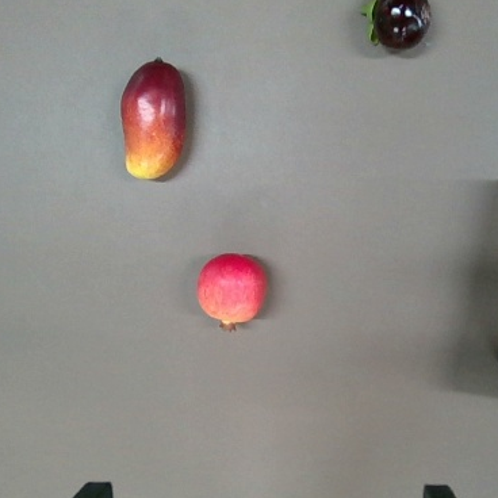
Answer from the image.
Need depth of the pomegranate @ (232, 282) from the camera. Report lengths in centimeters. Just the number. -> 56.2
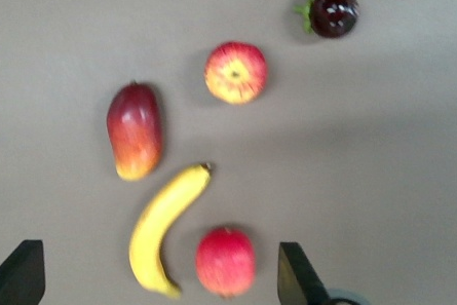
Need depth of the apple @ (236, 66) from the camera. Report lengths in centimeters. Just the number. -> 45.4
